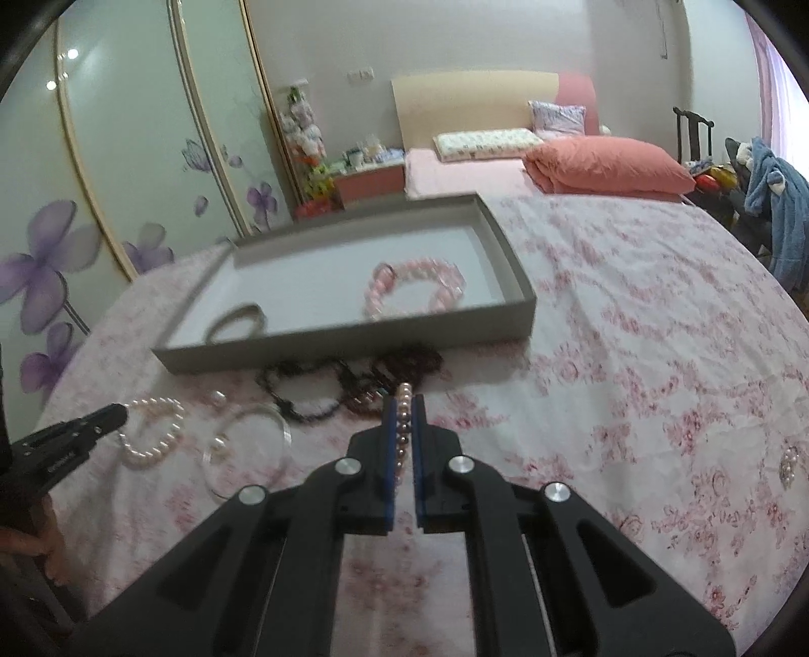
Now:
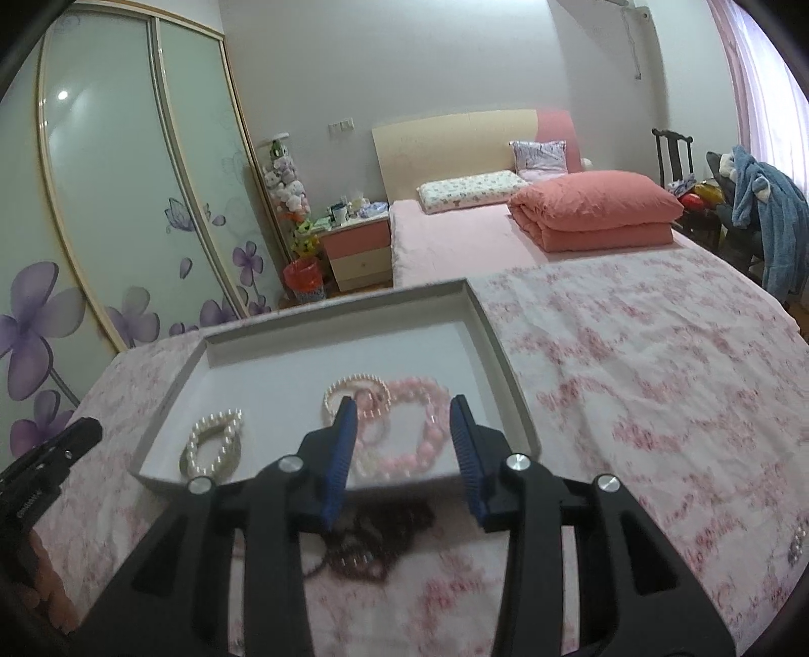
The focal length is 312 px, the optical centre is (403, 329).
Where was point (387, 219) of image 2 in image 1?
[402, 165]
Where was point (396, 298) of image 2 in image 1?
[411, 206]
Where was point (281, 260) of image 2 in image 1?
[294, 202]
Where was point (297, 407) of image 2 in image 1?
[320, 286]
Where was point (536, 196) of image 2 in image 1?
[550, 151]
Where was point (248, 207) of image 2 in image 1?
[263, 150]
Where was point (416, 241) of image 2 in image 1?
[430, 187]
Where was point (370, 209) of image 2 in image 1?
[386, 156]
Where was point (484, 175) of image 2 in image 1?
[501, 131]
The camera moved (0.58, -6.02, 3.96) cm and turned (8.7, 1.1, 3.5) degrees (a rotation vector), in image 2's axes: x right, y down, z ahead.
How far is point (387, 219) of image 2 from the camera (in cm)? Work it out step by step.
Same point in image 1: (402, 165)
Lens distortion: too large to triangulate
Depth by eye ≈ 185.4 cm
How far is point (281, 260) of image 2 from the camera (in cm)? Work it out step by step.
Same point in image 1: (294, 202)
Lens distortion: too large to triangulate
Depth by eye ≈ 223.3 cm
